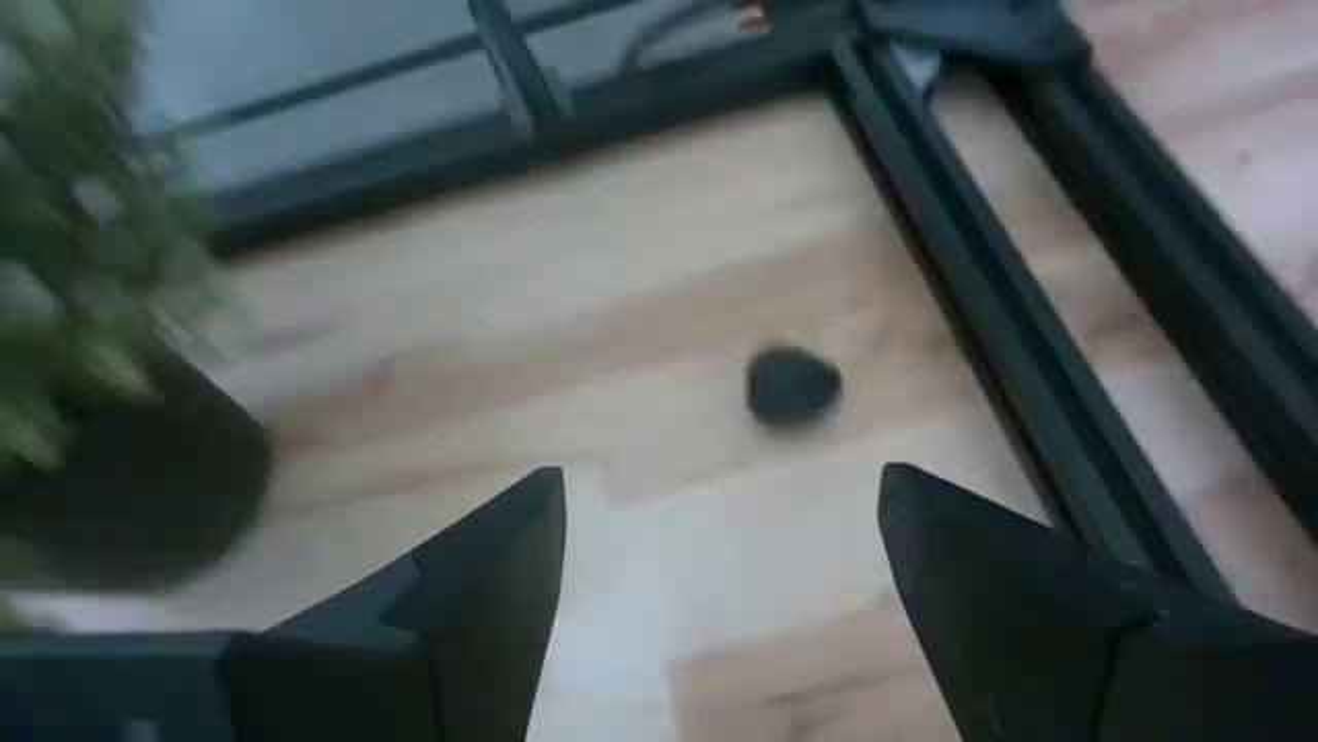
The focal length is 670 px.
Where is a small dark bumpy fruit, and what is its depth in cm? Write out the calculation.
Position in the image: (793, 382)
Edges: (748, 387), (841, 387)
Size in pixels = 841 - 748 = 93 px
True size ≈ 2.6 cm
Depth = focal length · true size / size in pixels = 670 · 2.6 / 93 = 18.7 cm
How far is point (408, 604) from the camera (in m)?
0.062
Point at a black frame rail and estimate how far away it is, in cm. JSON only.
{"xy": [1238, 328], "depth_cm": 17.0}
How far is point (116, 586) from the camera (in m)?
0.191
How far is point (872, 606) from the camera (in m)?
0.169
